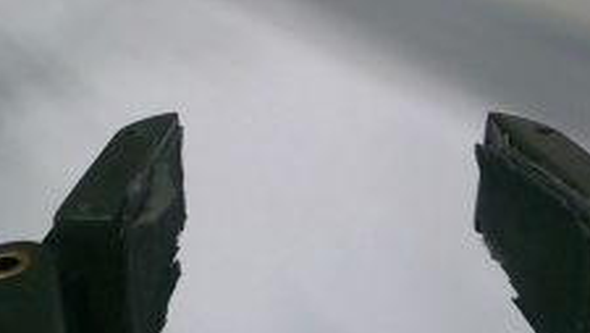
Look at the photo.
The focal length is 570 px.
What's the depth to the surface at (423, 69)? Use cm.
29.0
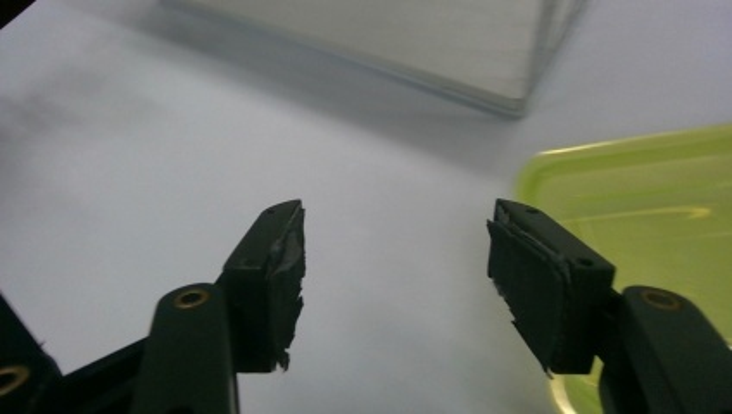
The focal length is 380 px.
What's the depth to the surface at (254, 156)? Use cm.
27.4
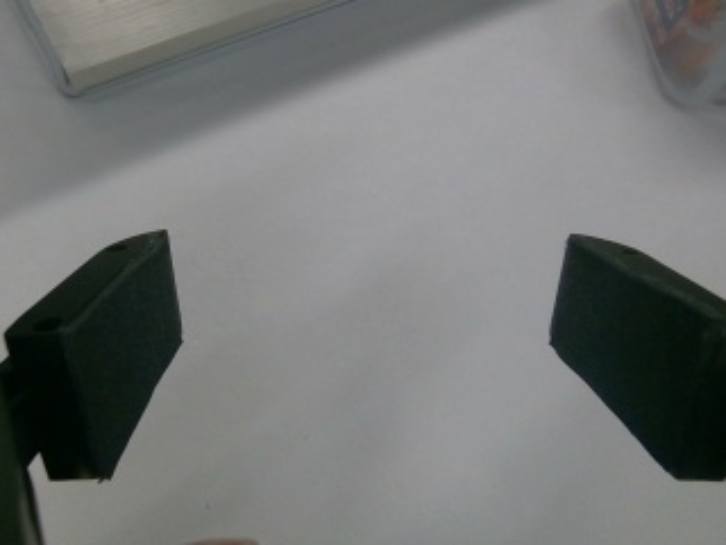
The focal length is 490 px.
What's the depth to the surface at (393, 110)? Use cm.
23.9
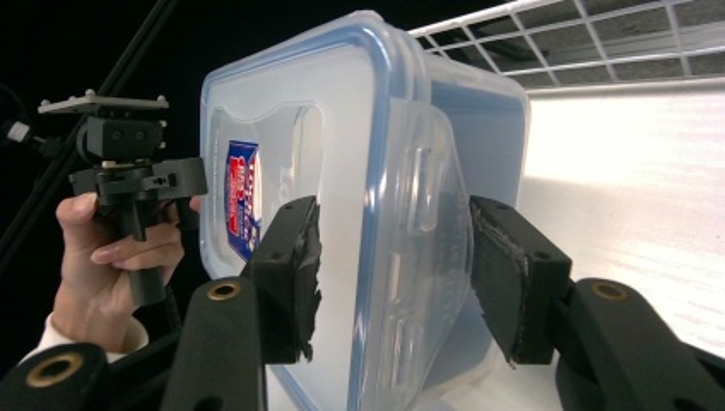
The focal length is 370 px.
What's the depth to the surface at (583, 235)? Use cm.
16.0
